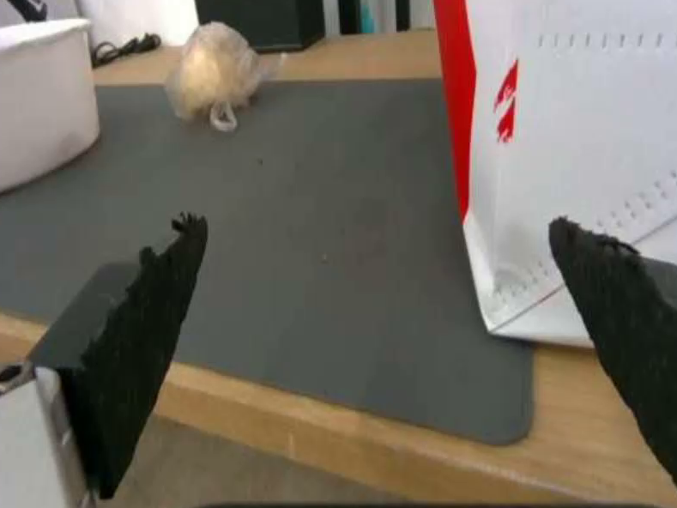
depth of the bag seen at (620, 111) ~152 millimeters
Distance from camera to point (57, 207) minus distance to point (640, 290): what is it? ~306 millimeters
Which has more distance from the camera: point (388, 308) or point (127, 413)? Point (388, 308)
Which of these two is further from the camera: point (139, 281), point (435, 488)? Point (435, 488)
